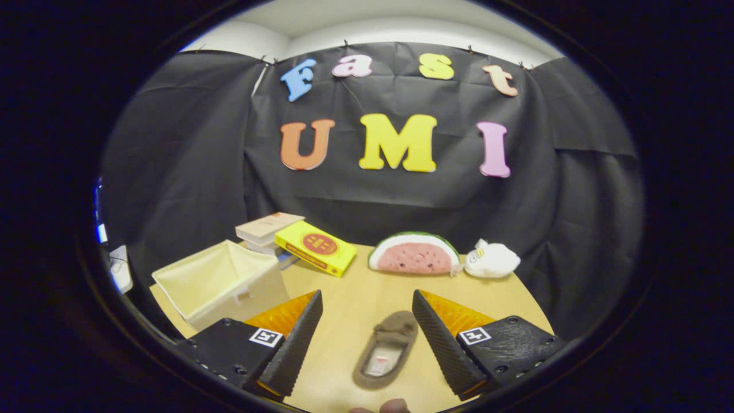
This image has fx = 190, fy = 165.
the wooden table seen at (367, 287) camera distance (cm): 50
distance to pixel (469, 291) minus distance to pixel (234, 264) (cm): 8
pixel (502, 248) camera distance (cm): 49
distance between the wooden table seen at (367, 287) and pixel (344, 341) (cm): 23
